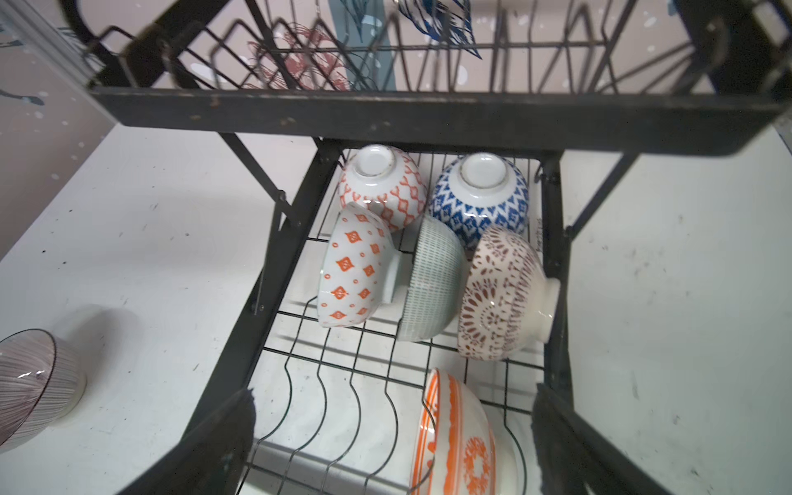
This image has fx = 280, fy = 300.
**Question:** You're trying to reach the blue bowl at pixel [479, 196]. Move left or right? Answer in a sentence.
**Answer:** Compared with the jaws, the blue bowl at pixel [479, 196] is off to the right.

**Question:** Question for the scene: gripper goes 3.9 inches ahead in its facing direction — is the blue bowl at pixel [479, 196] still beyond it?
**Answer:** yes

